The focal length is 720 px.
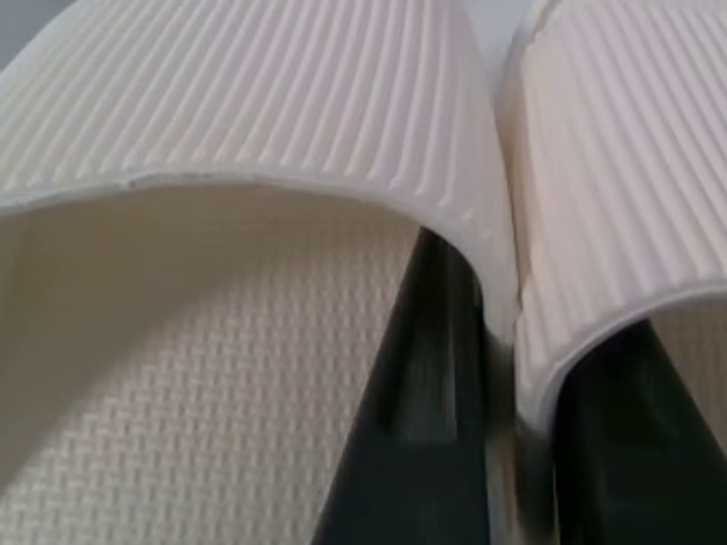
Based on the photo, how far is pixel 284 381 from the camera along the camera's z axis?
0.131m

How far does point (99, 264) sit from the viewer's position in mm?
140

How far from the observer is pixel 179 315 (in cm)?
13.7

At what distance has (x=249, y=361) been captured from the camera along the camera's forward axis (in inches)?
5.24
